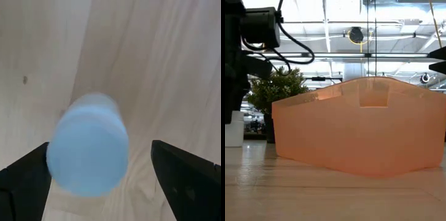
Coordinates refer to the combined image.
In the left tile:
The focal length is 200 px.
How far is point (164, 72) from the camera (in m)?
0.141
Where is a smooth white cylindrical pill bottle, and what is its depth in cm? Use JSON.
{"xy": [88, 145], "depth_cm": 8.1}
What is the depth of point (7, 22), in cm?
14.3
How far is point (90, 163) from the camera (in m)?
0.083
